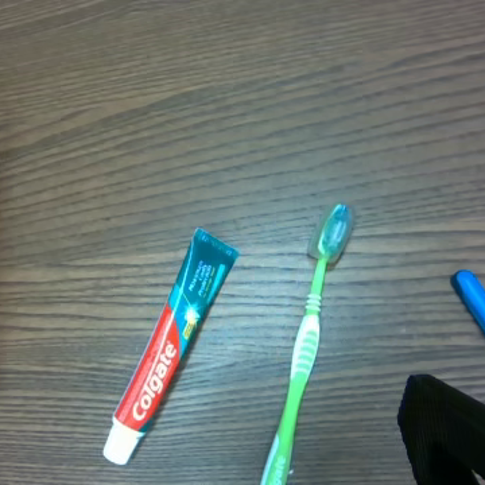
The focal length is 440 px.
To tow the toothpaste near (209, 260) over to the green toothbrush near (329, 241), which way should the robot drag it, left or right? Answer: right
Along the image's horizontal, which way should someone push the green toothbrush near (329, 241) to move it toward the toothpaste near (209, 260), right or left? Answer: left
